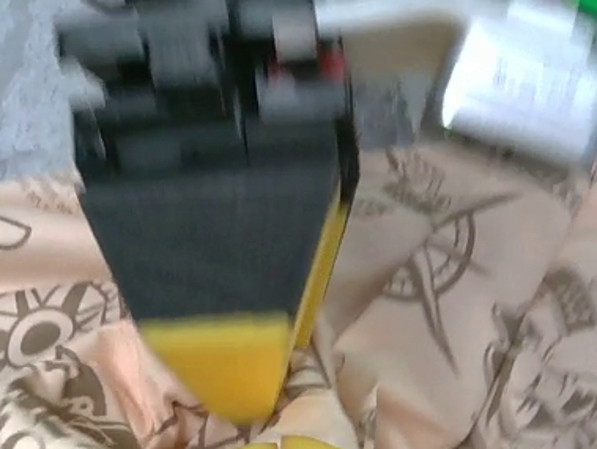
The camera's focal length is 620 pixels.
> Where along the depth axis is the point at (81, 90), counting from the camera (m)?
around 0.332 meters
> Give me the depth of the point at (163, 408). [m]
around 0.176 meters
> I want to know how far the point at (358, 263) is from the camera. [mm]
around 268 millimeters
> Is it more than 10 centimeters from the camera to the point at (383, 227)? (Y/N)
Y
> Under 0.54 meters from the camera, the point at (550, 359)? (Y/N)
Y
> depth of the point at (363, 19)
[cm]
around 15.0 centimeters
